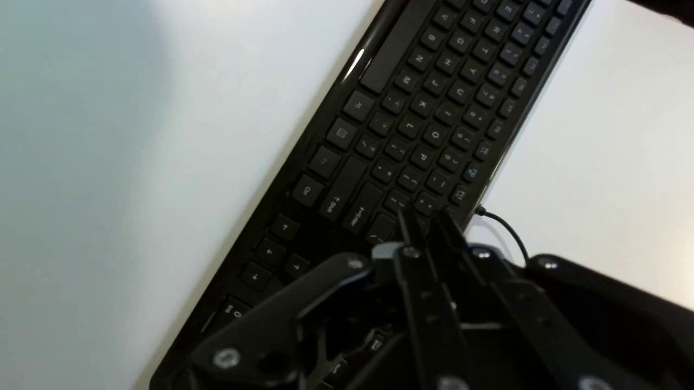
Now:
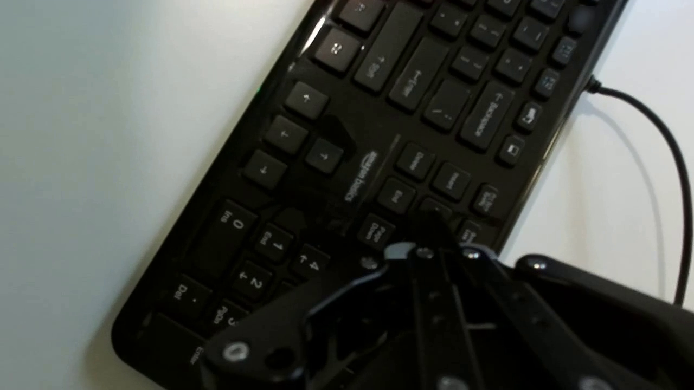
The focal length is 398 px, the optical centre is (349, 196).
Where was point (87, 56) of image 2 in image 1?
[124, 186]
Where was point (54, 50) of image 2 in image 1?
[99, 182]
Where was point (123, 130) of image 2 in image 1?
[152, 241]
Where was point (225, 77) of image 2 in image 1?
[225, 202]
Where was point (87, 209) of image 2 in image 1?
[126, 299]
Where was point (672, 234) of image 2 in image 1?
hidden
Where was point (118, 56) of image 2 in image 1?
[147, 186]
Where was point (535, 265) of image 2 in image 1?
on the gripper
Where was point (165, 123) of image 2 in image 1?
[182, 236]
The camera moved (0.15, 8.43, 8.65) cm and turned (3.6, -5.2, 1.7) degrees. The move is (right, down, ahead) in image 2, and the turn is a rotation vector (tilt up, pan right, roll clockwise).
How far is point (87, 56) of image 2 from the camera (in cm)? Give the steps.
Match in image 1: (124, 186)
Lens distortion: small
With the camera's turn undone = (124, 186) rotated by (-3.6, 5.2, -1.7) degrees = (169, 217)
Parallax in y = 217 − 56 = 161 px
Pixels from centre = 217 − 196 = 21 px
Depth = (focal length × move down − pixels from centre × move ahead) / parallax = (398 × 8.43 − 21 × 8.65) / 161 = (3355.14 − 181.65) / 161 = 3173.49 / 161 = 19.7 cm
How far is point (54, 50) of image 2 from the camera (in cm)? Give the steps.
Match in image 1: (99, 182)
Lens distortion: small
With the camera's turn undone = (99, 182) rotated by (-3.6, 5.2, -1.7) degrees = (147, 214)
Parallax in y = 214 − 50 = 164 px
Pixels from centre = 214 − 196 = 18 px
Depth = (focal length × move down − pixels from centre × move ahead) / parallax = (398 × 8.43 − 18 × 8.65) / 164 = (3355.14 − 155.7) / 164 = 3199.44 / 164 = 19.5 cm
